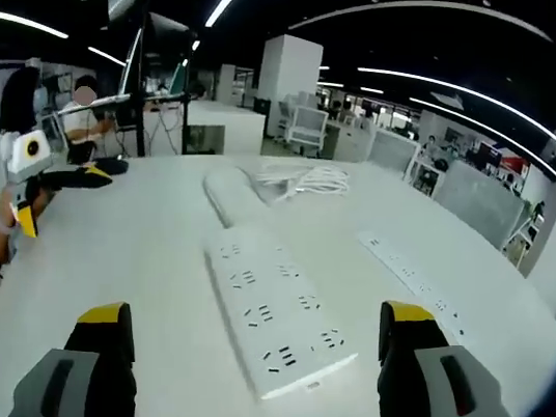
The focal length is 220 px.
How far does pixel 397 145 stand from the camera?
1.563 metres

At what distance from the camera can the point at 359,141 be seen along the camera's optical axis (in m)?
2.604

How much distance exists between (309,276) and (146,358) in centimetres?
20.4

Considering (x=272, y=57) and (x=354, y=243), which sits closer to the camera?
(x=354, y=243)

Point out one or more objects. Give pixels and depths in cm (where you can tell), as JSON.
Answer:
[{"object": "slim socket bar", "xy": [408, 269], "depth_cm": 30.9}, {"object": "coiled white cable", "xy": [298, 181]}, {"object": "power strip", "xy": [273, 311], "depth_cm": 17.3}]

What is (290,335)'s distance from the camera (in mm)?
154

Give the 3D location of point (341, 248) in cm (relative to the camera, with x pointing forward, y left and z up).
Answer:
(33.0, -10.1, -6.2)

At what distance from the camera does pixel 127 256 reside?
0.719 ft

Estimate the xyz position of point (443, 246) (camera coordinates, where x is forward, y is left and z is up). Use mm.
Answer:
(407, -397, -86)

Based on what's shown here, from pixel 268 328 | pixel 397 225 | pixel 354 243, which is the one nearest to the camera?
pixel 268 328

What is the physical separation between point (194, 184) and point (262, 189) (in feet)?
0.479

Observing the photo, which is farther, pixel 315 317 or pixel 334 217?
pixel 334 217

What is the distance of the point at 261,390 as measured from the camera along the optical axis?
0.119 meters

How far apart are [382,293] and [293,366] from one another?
0.581ft

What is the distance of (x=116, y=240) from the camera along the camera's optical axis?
0.780 feet

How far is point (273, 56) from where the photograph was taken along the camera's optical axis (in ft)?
12.637

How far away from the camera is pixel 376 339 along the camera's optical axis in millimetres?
188

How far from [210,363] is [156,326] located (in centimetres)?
6.2
